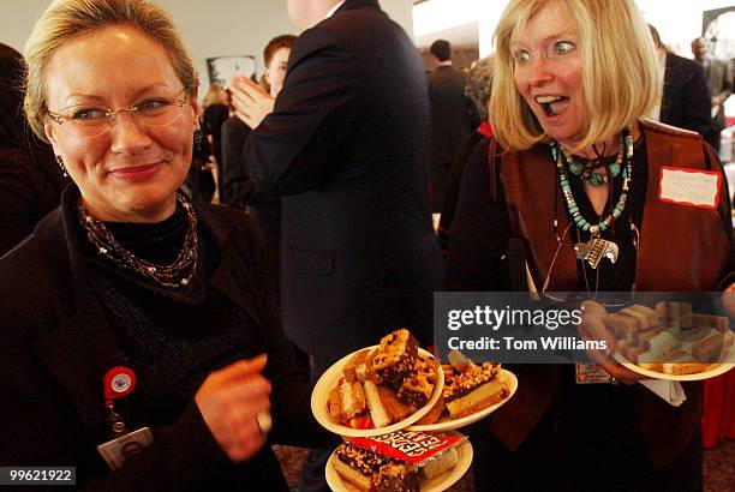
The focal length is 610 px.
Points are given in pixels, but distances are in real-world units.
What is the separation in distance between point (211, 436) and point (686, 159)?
34.3 inches

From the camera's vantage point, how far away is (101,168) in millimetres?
752

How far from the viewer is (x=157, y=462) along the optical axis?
2.28ft

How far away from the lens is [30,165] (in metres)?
1.39

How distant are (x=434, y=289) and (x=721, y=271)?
0.84 metres

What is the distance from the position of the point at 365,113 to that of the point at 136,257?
0.85 m

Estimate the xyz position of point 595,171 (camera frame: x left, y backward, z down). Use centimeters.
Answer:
(-40, -106, -13)

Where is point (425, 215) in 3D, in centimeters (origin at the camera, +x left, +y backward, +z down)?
(-17, -174, -9)

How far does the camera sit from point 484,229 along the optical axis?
1103 mm

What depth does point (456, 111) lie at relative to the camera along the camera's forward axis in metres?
3.52

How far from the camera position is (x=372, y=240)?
162 cm

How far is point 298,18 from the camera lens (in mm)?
1684

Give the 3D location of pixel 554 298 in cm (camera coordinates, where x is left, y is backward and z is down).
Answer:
(-30, -98, 8)

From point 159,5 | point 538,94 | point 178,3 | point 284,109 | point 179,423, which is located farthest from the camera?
point 178,3

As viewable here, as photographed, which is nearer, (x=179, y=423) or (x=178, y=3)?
(x=179, y=423)

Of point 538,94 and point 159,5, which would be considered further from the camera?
point 538,94

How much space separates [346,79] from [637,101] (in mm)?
692

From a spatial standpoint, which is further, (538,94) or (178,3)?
(178,3)

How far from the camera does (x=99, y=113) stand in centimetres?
72

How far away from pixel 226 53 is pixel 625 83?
1703 millimetres

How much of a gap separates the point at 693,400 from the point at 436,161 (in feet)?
8.92

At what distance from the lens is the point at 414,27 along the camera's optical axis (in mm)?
1394

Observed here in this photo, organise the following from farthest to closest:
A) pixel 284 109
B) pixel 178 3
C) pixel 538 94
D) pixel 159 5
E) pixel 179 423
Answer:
pixel 178 3 → pixel 284 109 → pixel 538 94 → pixel 159 5 → pixel 179 423
